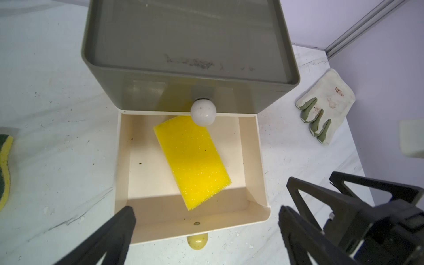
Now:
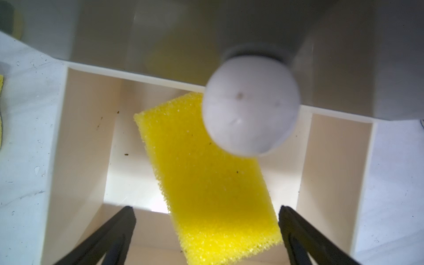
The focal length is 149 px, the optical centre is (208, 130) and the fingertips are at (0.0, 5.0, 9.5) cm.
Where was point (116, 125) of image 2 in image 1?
[131, 147]
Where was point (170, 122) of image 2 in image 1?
[171, 129]
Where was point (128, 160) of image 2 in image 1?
[142, 167]
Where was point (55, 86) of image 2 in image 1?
[62, 138]
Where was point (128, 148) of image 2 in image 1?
[140, 160]
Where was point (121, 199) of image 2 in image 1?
[140, 193]
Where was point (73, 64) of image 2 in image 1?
[125, 111]
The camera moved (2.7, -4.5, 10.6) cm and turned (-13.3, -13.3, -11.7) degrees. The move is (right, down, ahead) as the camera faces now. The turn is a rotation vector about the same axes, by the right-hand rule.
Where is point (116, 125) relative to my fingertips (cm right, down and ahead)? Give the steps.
Match in image 1: (131, 147)
Lens distortion: small
With the camera's turn undone = (131, 147) rotated by (13.3, 13.3, 11.7) degrees = (172, 101)
Shift in x = 172 - 116 = 56 px
Pixels from centre = 172 - 208 = -36 px
Depth = (focal length * move right - pixels from centre * move ahead) / shift = (149 * 2.7 - (-36) * 10.6) / 56 = (402.3 - (-381.6)) / 56 = 783.9 / 56 = 14.0 cm
Right of the camera = (x - centre x) * depth / focal length = (116 - 208) * 14.0 / 149 = -8.6 cm
Down from the camera = (y - centre y) * depth / focal length = (125 - 130) * 14.0 / 149 = -0.5 cm
Offset = (right, down, depth) - fingertips = (-8.6, -0.5, 14.0) - (0.0, 5.0, 9.5) = (-8.6, -5.5, 4.5) cm
Would closing now pinch that exact spot? no
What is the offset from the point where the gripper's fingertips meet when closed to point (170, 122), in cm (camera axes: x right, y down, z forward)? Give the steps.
Match in image 1: (171, 129)
Lens distortion: small, but non-square pixels can throw off triangulation
Estimated depth ≈ 9.8 cm
Right of the camera = (x - centre x) * depth / focal length = (170 - 208) * 9.8 / 149 = -2.5 cm
Down from the camera = (y - centre y) * depth / focal length = (122 - 130) * 9.8 / 149 = -0.5 cm
Offset = (right, down, depth) - fingertips = (-2.5, -0.5, 9.8) - (0.0, 5.0, 9.5) = (-2.5, -5.5, 0.3) cm
Would closing now pinch that exact spot? no
